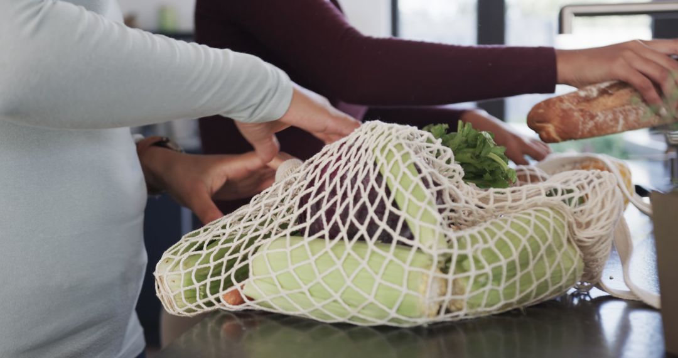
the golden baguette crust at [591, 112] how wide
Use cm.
That'd be about 6.5 cm.
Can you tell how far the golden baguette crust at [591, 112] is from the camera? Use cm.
That's 130.5 cm.
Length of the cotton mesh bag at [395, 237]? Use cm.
It comes to about 49.2 cm.
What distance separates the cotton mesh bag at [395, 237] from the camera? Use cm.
102.1 cm.
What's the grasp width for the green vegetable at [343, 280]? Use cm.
Maybe 8.1 cm.
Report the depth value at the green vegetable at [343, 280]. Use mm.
The green vegetable at [343, 280] sits about 1028 mm away.
